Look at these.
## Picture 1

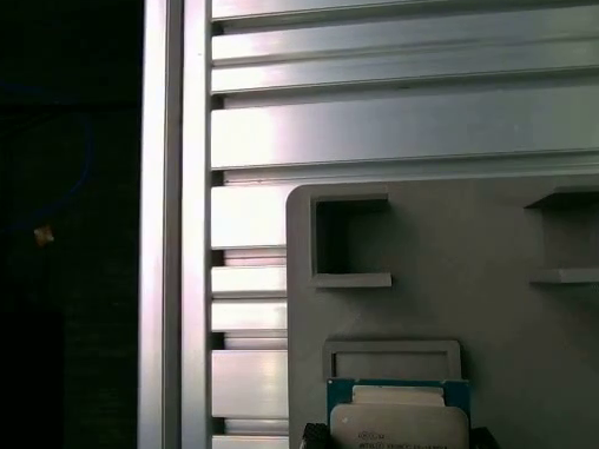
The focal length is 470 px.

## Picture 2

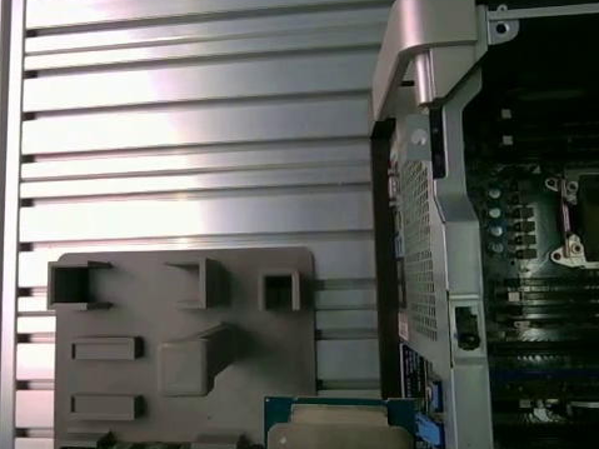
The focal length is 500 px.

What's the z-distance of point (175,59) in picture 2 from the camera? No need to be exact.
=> 432mm
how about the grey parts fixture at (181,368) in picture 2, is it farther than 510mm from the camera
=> no
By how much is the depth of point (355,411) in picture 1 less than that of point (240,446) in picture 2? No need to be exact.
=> 224mm
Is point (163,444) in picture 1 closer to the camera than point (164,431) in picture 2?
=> yes
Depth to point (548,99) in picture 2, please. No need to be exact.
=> 377mm
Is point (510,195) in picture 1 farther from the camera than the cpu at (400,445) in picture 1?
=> yes
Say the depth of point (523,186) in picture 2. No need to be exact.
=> 381mm
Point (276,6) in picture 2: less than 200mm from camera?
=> no
